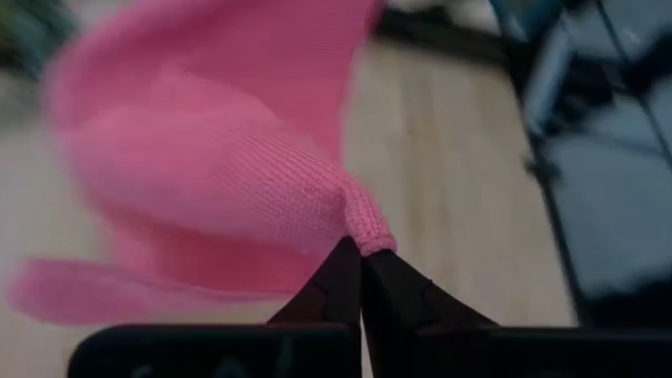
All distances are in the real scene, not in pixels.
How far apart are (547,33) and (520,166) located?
0.688ft

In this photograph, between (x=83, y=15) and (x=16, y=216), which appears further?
(x=83, y=15)

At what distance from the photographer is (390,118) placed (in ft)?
1.512

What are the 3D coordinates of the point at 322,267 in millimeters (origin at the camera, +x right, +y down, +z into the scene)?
(-3, 18, 81)

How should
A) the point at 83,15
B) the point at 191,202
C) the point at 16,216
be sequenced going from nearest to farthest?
the point at 191,202 → the point at 16,216 → the point at 83,15

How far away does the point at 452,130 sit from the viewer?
1.576 ft

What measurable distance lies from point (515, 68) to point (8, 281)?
2.171ft

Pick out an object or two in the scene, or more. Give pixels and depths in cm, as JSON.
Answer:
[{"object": "pink towel", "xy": [369, 228], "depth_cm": 10.2}]

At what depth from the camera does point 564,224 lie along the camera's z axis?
46.0 centimetres

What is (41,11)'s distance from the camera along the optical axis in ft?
1.108

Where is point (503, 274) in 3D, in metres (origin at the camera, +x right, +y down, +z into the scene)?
(0.188, 0.096, 0.403)

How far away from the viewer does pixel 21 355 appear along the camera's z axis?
258 millimetres

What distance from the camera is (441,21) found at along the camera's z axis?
54.6 centimetres

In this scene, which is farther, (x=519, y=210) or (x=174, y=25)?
(x=519, y=210)

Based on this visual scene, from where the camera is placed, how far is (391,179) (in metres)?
0.418

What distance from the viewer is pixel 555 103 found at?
0.537 meters

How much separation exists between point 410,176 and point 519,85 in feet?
0.897

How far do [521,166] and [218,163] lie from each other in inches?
17.72
